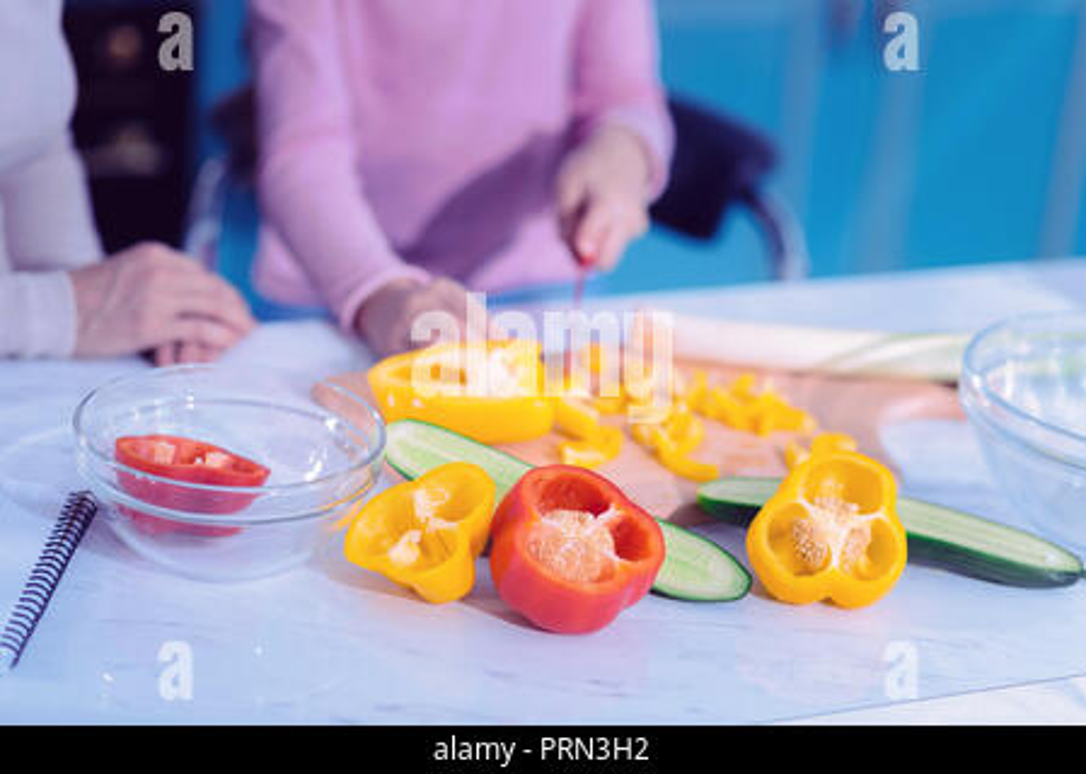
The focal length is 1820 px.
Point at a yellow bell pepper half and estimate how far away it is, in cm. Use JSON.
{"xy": [468, 390], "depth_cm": 107.2}
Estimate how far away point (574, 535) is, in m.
0.882
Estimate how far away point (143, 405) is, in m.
1.023
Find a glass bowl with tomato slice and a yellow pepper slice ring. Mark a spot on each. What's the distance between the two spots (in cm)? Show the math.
Glass bowl with tomato slice: at (226, 465), depth ≈ 93.2 cm
Yellow pepper slice ring: at (830, 533), depth ≈ 92.3 cm
Gap in the image plane ≈ 31.1 cm
Depth gap = 93.2 − 92.3 = 0.9 cm
Distance = √(gap in the image plane² + depth gap²) = √(31.1² + 0.9²) = 31.1 cm
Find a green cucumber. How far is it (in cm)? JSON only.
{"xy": [929, 538], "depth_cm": 96.0}
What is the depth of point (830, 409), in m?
1.153
